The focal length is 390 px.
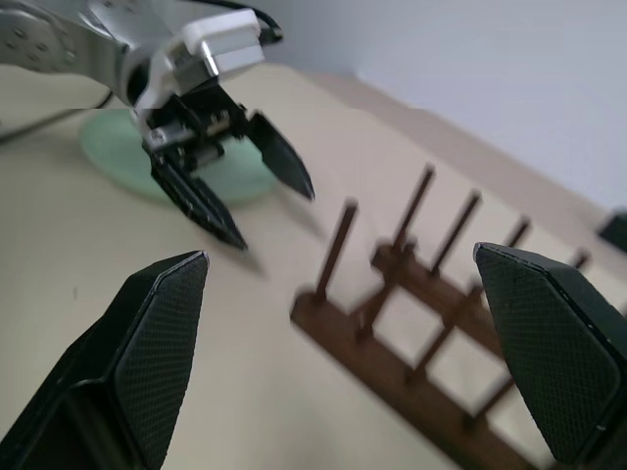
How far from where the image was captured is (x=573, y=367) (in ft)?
0.22

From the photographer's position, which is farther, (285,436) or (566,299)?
(285,436)

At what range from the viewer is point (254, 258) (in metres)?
0.29

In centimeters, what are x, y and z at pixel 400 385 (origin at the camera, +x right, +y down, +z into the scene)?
(5.4, 8.9, 22.7)

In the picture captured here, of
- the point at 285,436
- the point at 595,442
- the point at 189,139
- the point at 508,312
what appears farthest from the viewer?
the point at 189,139

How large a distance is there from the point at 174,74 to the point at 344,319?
18.3 cm

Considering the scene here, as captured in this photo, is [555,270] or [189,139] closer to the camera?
[555,270]

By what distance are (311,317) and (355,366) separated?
0.04m

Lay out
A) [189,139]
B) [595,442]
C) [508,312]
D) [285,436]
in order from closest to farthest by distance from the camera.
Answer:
[595,442] → [508,312] → [285,436] → [189,139]

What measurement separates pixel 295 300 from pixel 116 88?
19.4 cm

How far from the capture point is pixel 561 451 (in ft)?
0.23

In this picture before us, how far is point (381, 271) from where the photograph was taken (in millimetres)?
319

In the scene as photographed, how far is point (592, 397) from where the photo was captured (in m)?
0.06

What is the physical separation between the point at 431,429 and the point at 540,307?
6.55 inches

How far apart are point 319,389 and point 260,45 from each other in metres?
0.20

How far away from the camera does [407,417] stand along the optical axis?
21.8cm

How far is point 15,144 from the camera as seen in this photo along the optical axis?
327mm

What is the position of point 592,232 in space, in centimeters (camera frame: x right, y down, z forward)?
(37.9, -0.2, 51.2)

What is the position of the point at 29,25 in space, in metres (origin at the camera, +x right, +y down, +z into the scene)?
(-0.181, -0.135, 0.249)

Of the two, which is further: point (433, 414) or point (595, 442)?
point (433, 414)

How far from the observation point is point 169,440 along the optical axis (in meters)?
0.07

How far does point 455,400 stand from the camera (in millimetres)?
230
